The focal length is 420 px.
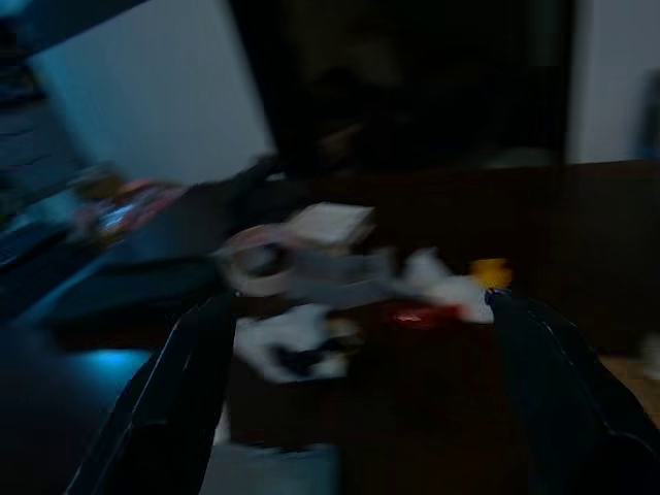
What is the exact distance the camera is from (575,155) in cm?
76.8

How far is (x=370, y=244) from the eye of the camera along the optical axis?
0.47 metres

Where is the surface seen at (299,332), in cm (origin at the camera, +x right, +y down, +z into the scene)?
(-2.3, 6.8, 32.1)

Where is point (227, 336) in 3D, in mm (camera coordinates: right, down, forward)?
(-24, 22, 100)

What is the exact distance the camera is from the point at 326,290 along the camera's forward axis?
38.3cm

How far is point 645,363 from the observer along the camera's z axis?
0.911ft

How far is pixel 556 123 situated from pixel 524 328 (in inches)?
32.63

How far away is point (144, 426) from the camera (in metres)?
0.07

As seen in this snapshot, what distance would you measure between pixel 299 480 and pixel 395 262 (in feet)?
0.78

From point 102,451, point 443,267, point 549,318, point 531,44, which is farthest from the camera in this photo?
point 531,44

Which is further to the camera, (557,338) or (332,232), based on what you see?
(332,232)

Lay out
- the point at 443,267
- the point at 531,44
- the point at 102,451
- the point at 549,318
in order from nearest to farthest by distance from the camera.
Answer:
1. the point at 102,451
2. the point at 549,318
3. the point at 443,267
4. the point at 531,44

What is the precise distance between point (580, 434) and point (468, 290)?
303mm

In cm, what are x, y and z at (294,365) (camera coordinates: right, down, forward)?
(-2.6, 9.0, 30.9)

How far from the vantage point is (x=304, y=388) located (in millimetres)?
324

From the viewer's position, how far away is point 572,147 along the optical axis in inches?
30.60

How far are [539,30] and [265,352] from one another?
2.486ft

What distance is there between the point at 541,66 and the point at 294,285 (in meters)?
0.66

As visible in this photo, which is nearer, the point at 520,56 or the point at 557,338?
the point at 557,338

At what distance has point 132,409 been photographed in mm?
67

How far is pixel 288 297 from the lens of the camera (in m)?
0.41

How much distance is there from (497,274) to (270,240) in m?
0.24

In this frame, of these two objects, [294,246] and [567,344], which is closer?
[567,344]
